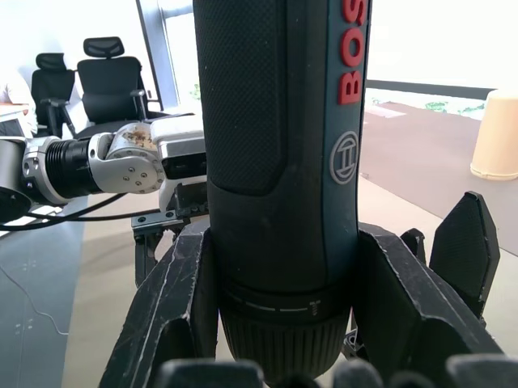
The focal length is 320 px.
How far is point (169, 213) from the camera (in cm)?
22.2
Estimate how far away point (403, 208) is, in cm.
37.9
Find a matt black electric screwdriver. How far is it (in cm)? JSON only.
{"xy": [283, 62], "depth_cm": 5.7}
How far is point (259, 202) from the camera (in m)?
0.066
